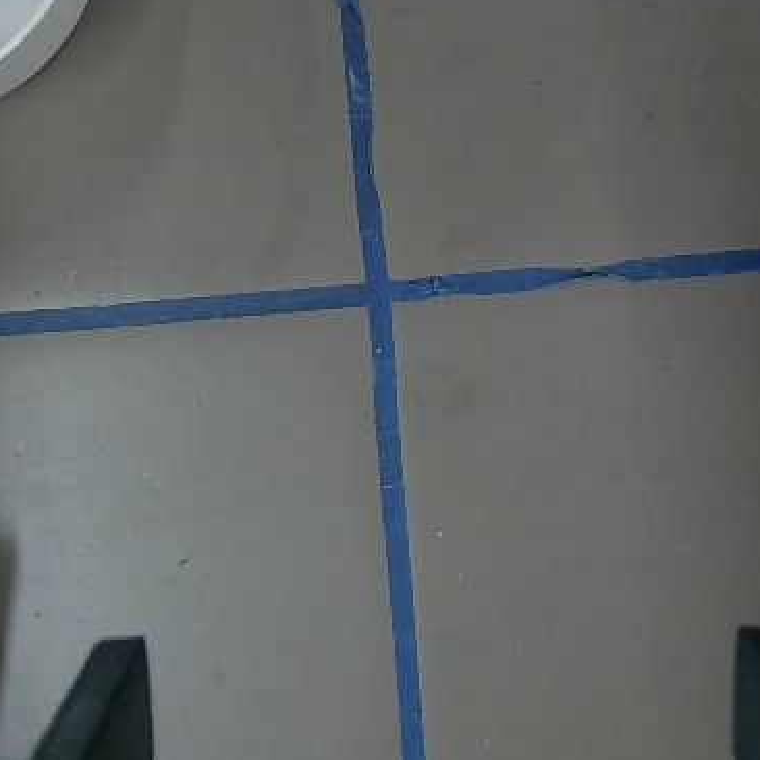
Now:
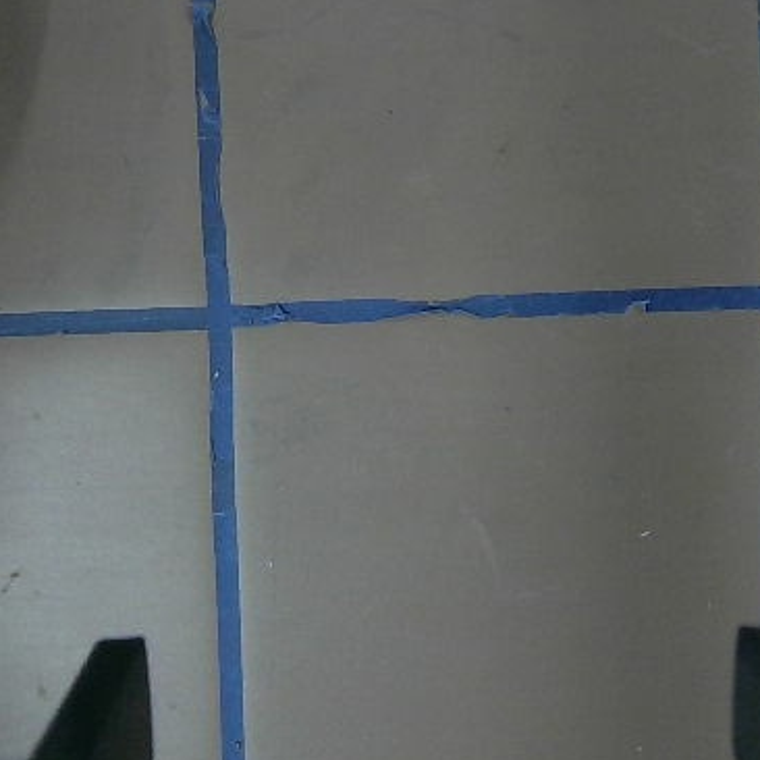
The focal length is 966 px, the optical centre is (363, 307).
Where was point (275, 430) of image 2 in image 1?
[438, 402]
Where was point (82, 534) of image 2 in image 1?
[249, 516]
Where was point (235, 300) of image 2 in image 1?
[393, 275]
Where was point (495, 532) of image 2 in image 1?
[656, 489]
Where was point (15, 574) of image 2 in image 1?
[183, 560]
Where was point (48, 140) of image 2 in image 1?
[197, 124]
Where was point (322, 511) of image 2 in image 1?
[488, 479]
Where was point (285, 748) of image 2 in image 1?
[462, 714]
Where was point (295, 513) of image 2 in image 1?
[462, 483]
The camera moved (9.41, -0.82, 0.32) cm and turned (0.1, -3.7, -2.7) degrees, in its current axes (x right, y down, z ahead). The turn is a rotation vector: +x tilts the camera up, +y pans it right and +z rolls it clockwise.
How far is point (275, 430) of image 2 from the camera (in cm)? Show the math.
Match in image 1: (438, 402)
Lens distortion: small
With the camera's turn undone = (438, 402) rotated by (-0.1, 3.7, 2.7) degrees = (497, 409)
Disparity in x = 497 - 275 = 222 px
Pixels from centre = 497 - 363 = 134 px
Depth = (focal length · move right - pixels from centre · move ahead) / disparity = (966 · 9.41 - 134 · 0.32) / 222 = (9090.06 - 42.88) / 222 = 9047.18 / 222 = 40.8 cm
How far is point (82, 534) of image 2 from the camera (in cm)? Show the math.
Match in image 1: (249, 516)
Lens distortion: small
With the camera's turn undone = (249, 516) rotated by (-0.1, 3.7, 2.7) degrees = (302, 512)
Disparity in x = 302 - 82 = 220 px
Pixels from centre = 302 - 363 = -61 px
Depth = (focal length · move right - pixels from centre · move ahead) / disparity = (966 · 9.41 - (-61) · 0.32) / 220 = (9090.06 - (-19.52)) / 220 = 9109.58 / 220 = 41.4 cm
